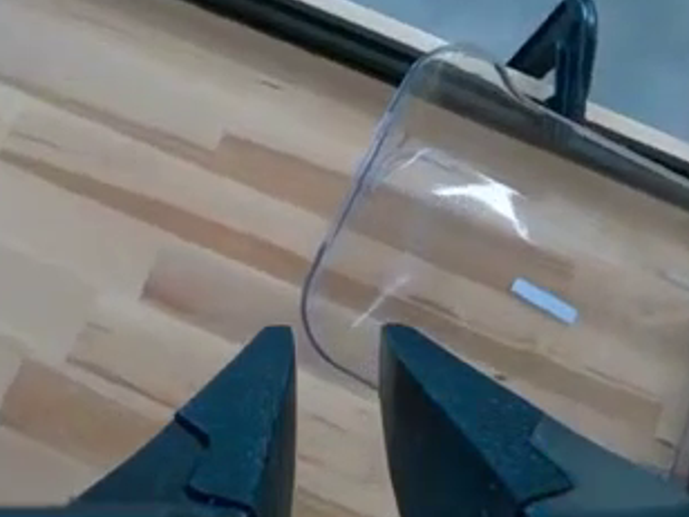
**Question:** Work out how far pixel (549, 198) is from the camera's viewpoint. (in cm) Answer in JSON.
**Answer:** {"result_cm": 46.2}

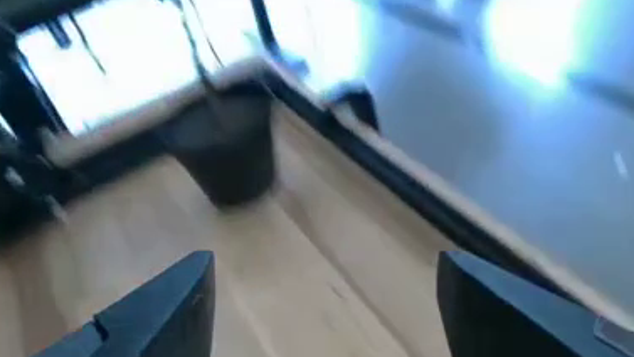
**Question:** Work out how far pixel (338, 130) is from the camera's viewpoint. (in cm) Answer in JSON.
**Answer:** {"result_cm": 63.6}

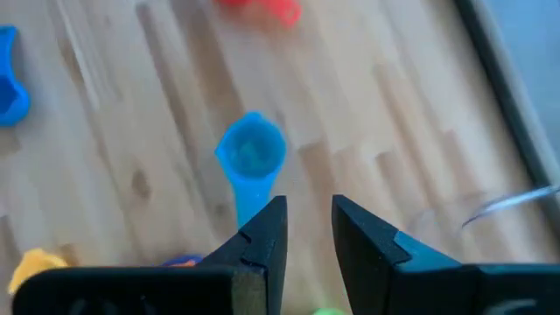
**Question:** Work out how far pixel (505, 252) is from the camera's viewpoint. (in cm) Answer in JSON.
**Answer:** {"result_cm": 36.8}

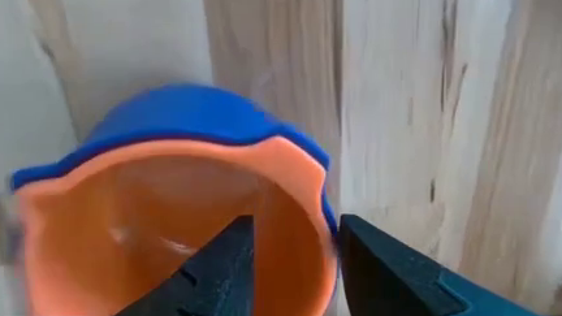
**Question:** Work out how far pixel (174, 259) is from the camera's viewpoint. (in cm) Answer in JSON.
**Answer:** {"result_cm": 14.9}

